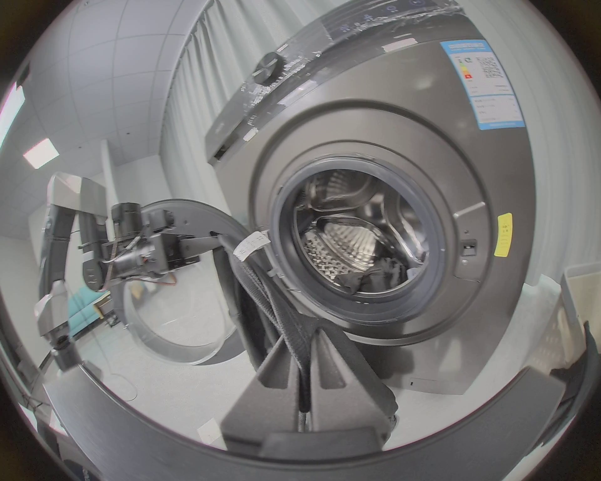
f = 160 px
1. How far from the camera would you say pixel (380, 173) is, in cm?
around 18.2 centimeters
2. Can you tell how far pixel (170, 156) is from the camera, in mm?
around 2359 millimeters
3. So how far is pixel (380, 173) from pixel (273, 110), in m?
around 0.192 meters
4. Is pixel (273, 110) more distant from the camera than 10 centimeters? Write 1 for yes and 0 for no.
1
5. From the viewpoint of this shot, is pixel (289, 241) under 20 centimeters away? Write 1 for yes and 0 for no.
0
